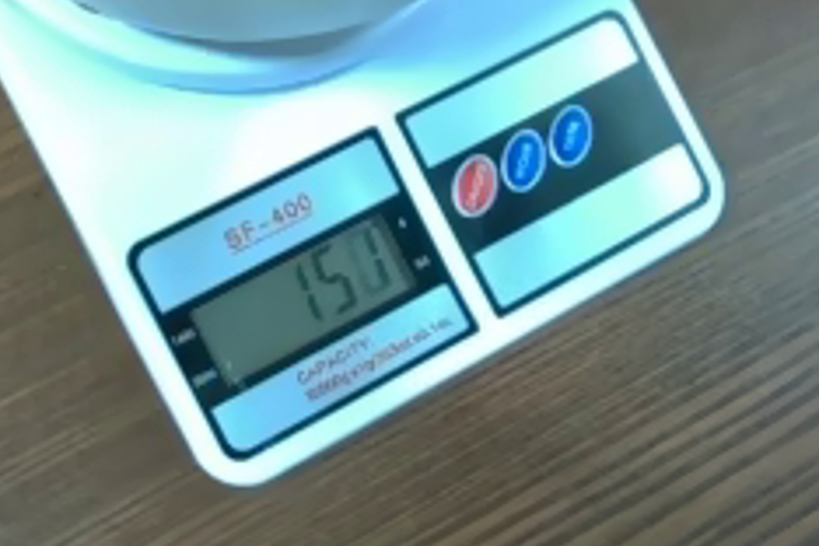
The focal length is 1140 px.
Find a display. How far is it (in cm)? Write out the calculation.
Location: (344, 274)
Edge pixels: (210, 349), (398, 248)
Size in pixels = sqrt((398 - 210)^2 + (349 - 248)^2) = 213 px
True size: about 5.1 cm
Distance = focal length * true size / size in pixels = 1140 * 5.1 / 213 = 27.3 cm
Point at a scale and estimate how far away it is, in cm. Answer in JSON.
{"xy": [362, 197], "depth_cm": 27.3}
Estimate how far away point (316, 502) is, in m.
0.277
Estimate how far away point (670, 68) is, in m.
0.317
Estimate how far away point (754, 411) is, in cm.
29.9
